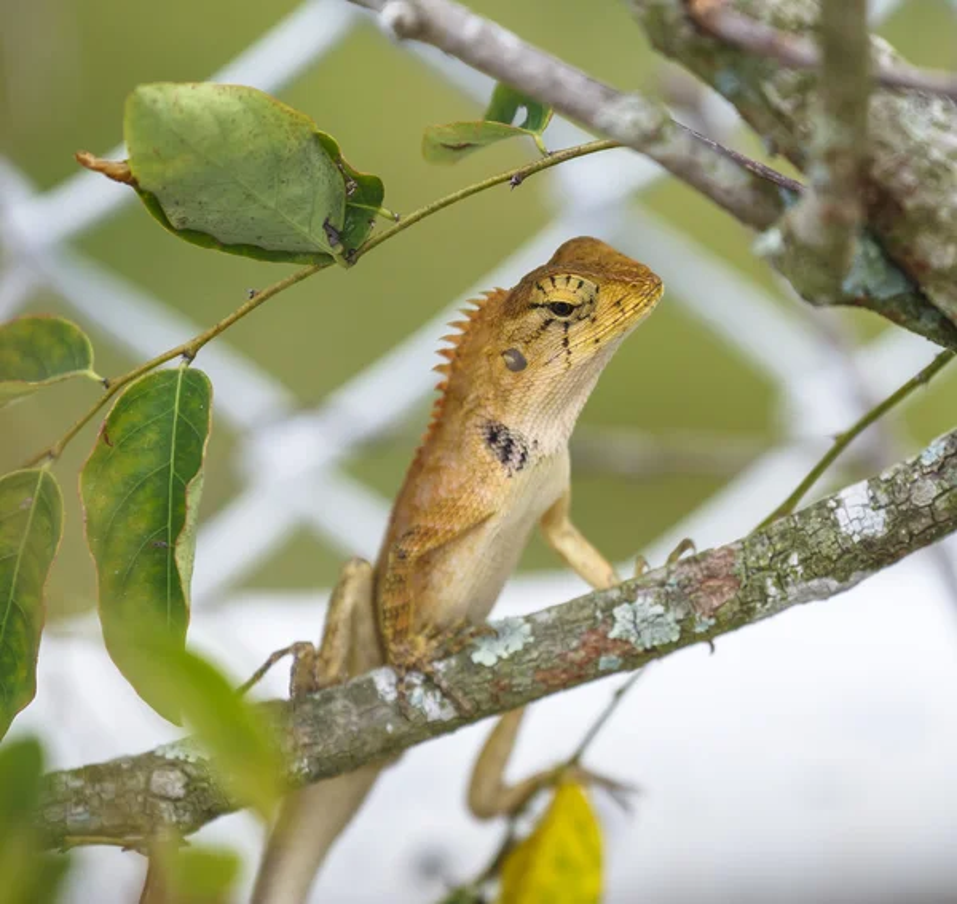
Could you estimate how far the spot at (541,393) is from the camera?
about 31.7 centimeters
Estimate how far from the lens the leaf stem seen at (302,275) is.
about 24.1 centimeters
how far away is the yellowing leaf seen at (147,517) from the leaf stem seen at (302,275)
about 3.9 centimeters
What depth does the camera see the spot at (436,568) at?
about 33.7 centimeters
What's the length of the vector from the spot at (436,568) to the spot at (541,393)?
about 4.2 centimeters
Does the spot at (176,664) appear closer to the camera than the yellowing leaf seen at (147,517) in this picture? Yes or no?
yes
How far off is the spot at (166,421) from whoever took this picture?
about 24.7 centimeters
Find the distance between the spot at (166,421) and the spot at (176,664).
about 6.9 centimeters
